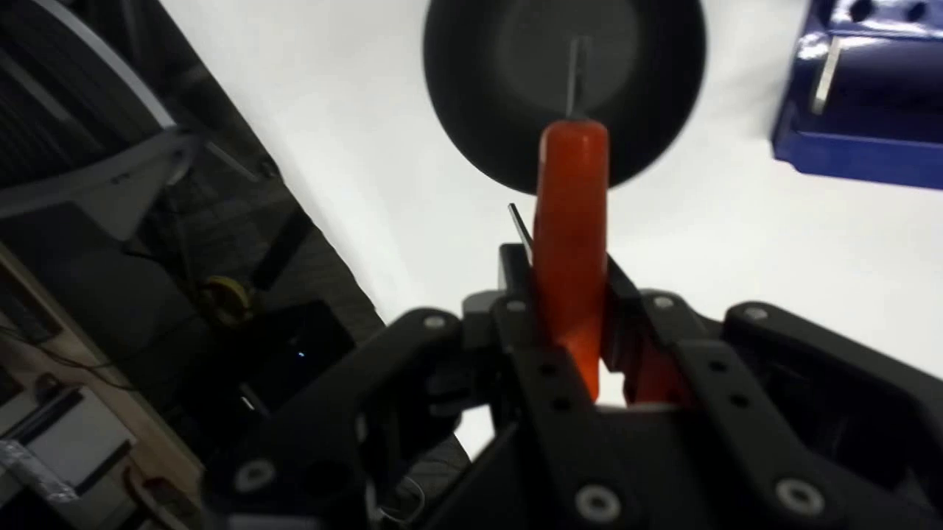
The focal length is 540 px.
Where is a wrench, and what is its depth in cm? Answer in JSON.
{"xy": [574, 194], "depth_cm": 14.5}
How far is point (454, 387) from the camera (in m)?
0.120
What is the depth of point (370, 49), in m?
0.464
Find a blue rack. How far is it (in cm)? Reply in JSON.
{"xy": [884, 96], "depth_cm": 33.9}
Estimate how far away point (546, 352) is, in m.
0.101
